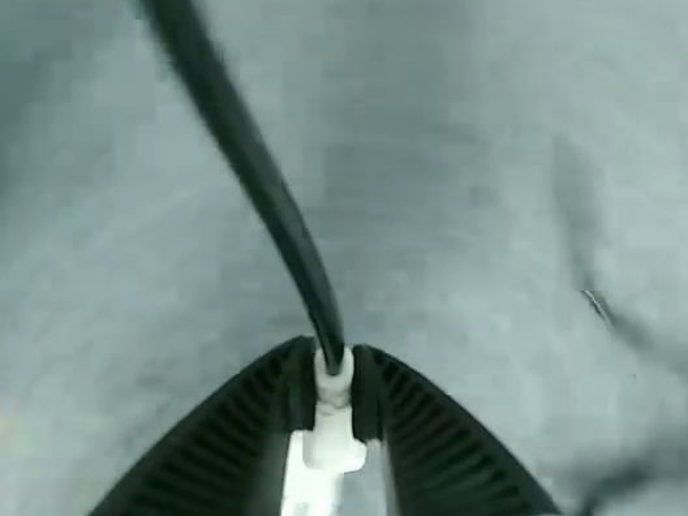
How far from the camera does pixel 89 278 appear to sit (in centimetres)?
18.4

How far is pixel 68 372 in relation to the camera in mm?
182

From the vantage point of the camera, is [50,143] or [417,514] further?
[50,143]

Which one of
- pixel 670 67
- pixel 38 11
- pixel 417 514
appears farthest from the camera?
pixel 670 67

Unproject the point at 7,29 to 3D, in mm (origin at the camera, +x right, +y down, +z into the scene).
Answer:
(-100, -68, 181)

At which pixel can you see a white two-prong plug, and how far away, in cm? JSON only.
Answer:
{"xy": [329, 424], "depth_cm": 12.4}

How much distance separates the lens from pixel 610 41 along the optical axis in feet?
0.661

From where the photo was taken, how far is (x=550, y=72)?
199 mm

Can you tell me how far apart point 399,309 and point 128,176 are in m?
0.094

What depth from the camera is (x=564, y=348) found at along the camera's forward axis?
19.5cm

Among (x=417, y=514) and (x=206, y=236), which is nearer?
(x=417, y=514)

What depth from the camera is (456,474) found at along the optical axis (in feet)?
0.295

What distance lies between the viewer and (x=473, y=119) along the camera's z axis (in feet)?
0.642

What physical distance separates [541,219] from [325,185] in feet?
0.244

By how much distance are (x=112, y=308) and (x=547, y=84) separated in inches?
6.30

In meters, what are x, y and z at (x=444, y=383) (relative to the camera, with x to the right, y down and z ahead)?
(0.033, 0.041, 0.191)

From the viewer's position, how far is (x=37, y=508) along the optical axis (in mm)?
180
